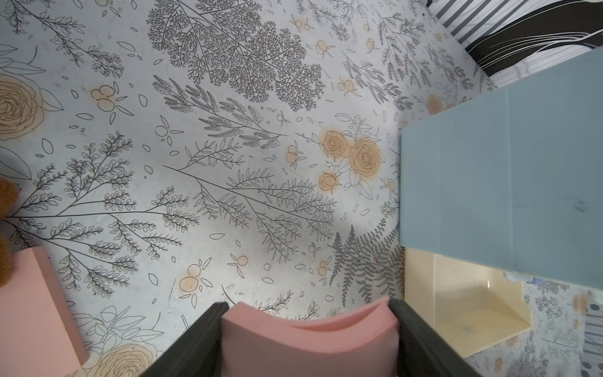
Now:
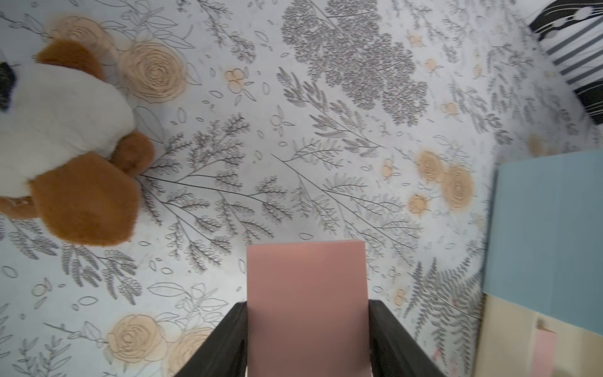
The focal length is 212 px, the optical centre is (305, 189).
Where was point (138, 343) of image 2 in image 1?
out of view
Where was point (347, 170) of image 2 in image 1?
[250, 165]
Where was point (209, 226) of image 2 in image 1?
[106, 250]
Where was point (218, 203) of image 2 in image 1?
[112, 226]
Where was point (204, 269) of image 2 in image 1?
[111, 291]
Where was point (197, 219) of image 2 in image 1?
[91, 246]
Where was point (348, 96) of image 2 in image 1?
[238, 92]
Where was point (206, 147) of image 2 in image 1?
[85, 173]
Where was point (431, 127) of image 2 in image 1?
[331, 107]
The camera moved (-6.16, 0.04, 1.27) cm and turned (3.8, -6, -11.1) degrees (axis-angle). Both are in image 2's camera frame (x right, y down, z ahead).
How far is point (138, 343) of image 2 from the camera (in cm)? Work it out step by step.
Same point in image 1: out of view, so can't triangulate
Estimated depth ≈ 12.9 cm
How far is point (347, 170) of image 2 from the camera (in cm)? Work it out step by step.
Same point in image 1: (250, 165)
Lens distortion: small
With the camera's turn undone = (250, 165) rotated by (-3.8, 6, 11.1) degrees = (277, 172)
Disparity in x = 277 − 347 = -70 px
Pixels from centre = 277 − 305 = -28 px
Depth = (focal length × move right − pixels from centre × move ahead) / disparity = (212 × (-6.16) − (-28) × 1.27) / (-70) = (-1305.92 − (-35.56)) / (-70) = -1270.36 / (-70) = 18.1 cm
